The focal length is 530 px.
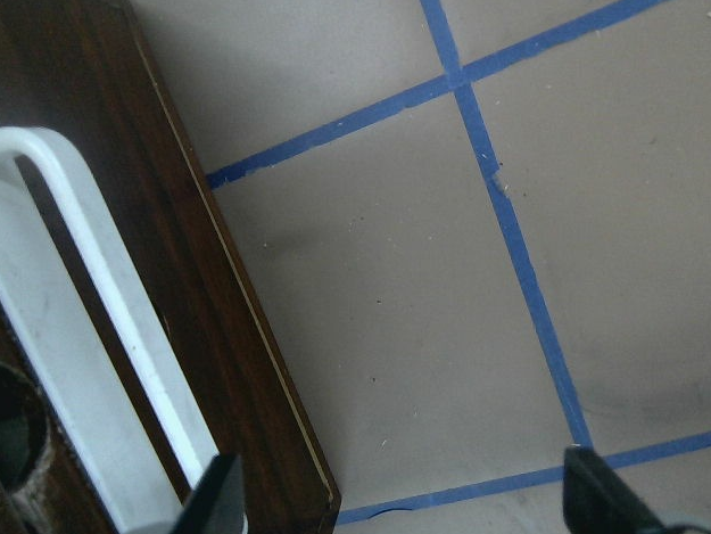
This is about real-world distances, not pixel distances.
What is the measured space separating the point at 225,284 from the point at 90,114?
0.111m

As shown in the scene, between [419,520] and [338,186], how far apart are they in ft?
0.744

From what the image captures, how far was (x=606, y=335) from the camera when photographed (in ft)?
0.980

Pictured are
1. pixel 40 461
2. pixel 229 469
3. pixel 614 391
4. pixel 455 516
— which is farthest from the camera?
pixel 455 516

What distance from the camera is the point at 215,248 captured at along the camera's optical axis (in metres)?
0.305

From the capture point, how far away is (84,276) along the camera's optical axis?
204 millimetres

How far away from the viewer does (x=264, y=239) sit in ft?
1.068

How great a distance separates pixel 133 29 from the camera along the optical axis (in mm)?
300

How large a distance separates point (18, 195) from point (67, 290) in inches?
1.38

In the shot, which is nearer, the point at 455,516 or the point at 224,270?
the point at 224,270

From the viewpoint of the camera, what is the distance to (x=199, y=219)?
0.300 meters

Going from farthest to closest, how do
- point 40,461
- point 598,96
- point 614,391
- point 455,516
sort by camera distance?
point 455,516 > point 614,391 > point 598,96 > point 40,461

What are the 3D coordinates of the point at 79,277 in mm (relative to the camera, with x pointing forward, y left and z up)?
(201, 105, -4)

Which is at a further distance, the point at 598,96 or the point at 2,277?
the point at 598,96

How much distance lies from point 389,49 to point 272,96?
0.234ft

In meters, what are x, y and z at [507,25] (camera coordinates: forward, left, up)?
(0.272, -0.079, 0.124)

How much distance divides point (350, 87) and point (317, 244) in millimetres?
92

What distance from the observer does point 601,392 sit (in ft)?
1.007

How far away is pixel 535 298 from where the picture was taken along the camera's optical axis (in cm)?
30.2

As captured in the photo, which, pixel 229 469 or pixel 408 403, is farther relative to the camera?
pixel 408 403

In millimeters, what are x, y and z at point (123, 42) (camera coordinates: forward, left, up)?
(285, 125, 121)

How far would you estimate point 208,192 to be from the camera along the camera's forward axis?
0.319 metres

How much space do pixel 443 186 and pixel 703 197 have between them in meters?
0.134
